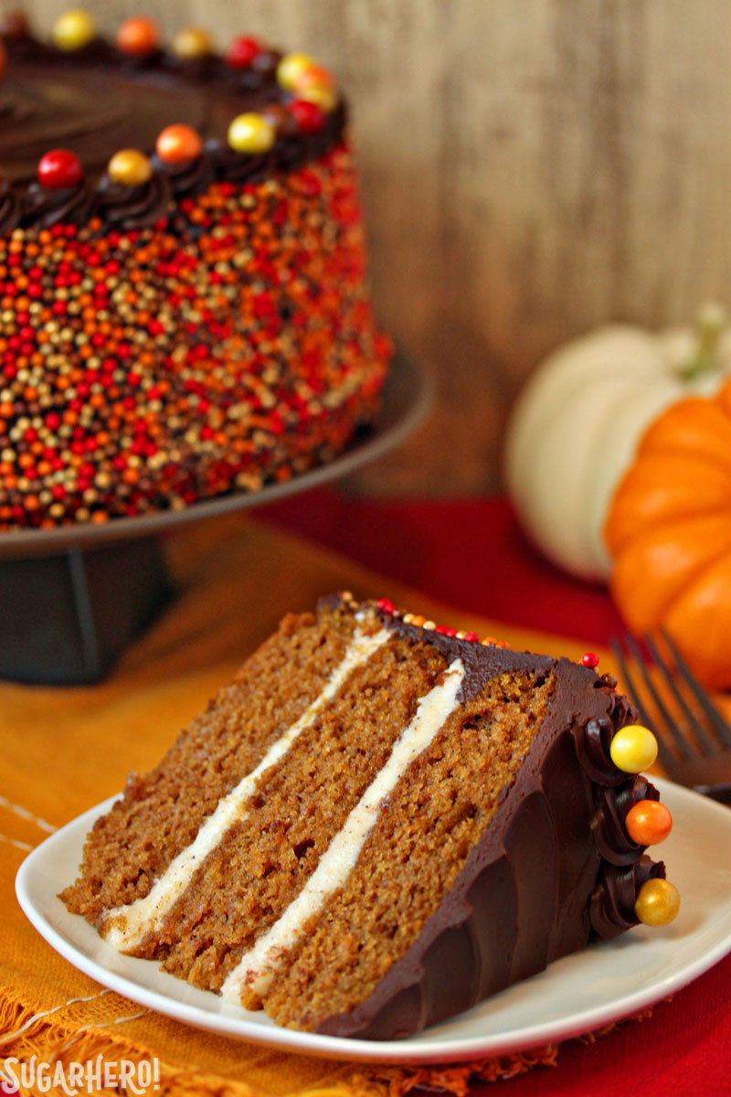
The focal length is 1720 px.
1. From this vantage point, how far off is the slice of layer cake at pixel 381,827?
14.3 inches
2. What is the depth value of pixel 12,821?
16.6 inches
3. Where along the depth axis is the cream cheese filling layer at pixel 346,844, counting from the camera?
14.3 inches
4. I'd like the distance from the camera to pixel 280,652.
16.0 inches
